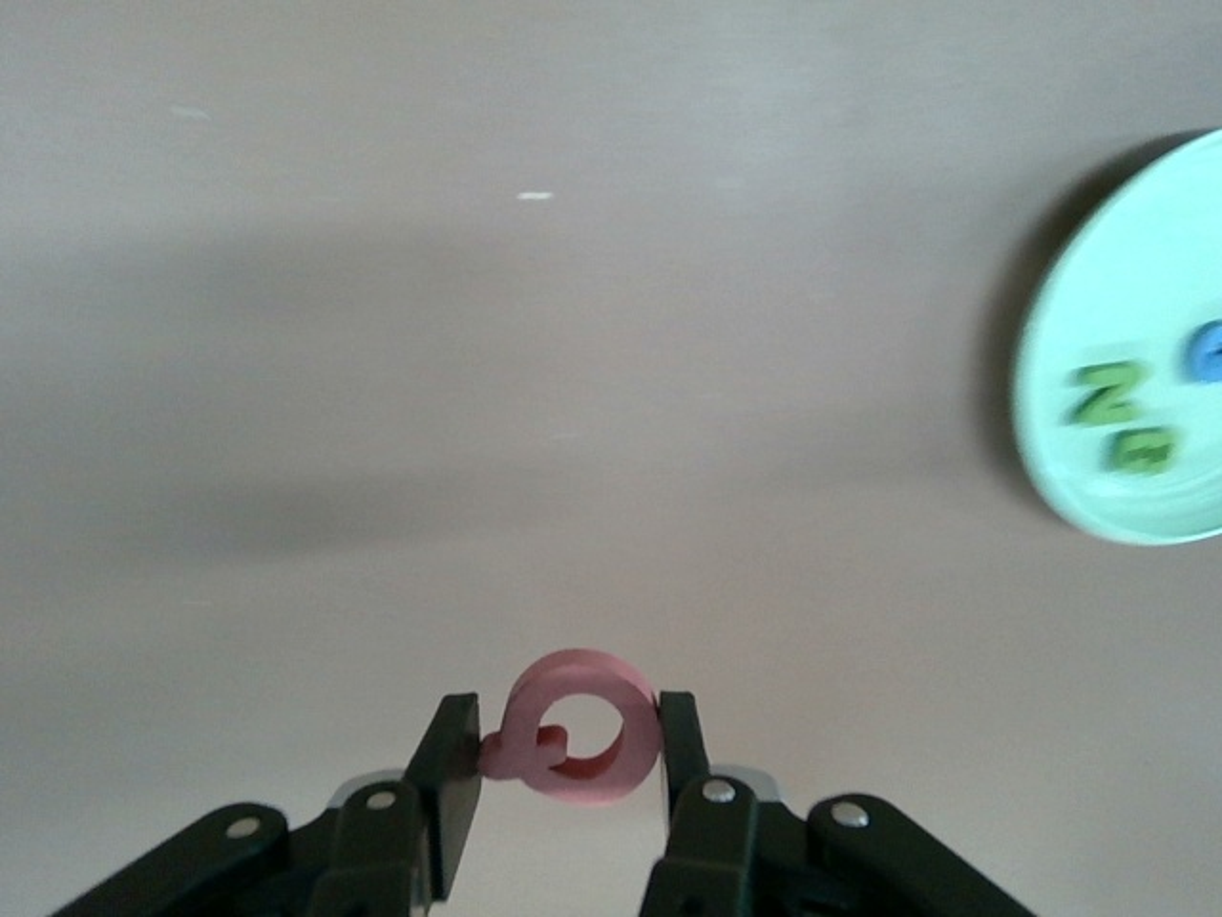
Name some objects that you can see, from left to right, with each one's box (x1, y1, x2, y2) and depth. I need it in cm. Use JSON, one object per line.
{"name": "turquoise plate", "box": [1012, 132, 1222, 544], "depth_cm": 35.8}
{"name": "green letter block", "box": [1073, 361, 1146, 426], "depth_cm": 35.8}
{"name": "green letter block", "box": [1109, 428, 1176, 476], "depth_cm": 37.5}

